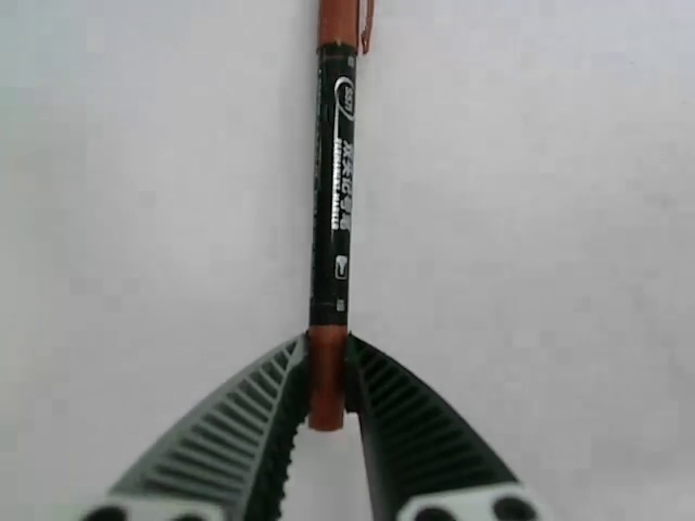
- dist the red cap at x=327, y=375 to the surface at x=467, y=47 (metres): 0.124
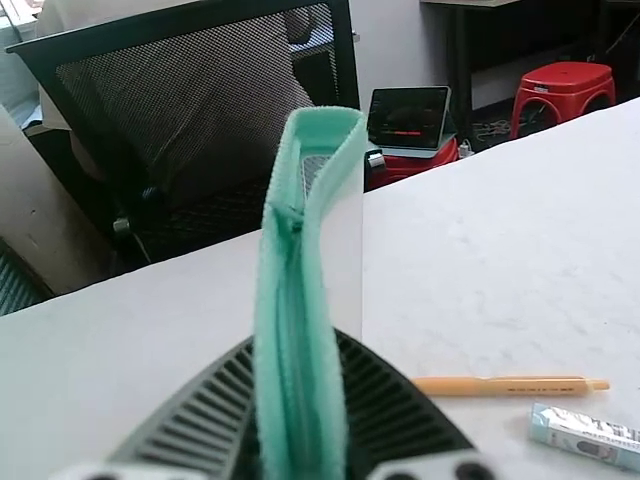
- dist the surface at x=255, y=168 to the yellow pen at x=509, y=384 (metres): 0.610
